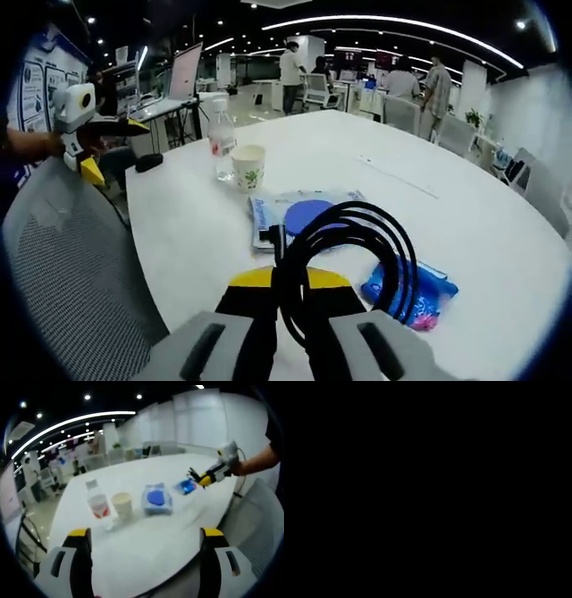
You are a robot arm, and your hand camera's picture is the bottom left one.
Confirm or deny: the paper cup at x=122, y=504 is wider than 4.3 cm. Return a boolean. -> true
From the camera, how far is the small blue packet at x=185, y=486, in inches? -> 18.9 in
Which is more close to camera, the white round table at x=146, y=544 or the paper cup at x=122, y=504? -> the white round table
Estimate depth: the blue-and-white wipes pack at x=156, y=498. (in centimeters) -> 41.6 cm
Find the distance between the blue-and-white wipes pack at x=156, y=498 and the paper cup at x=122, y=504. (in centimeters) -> 17.8 cm
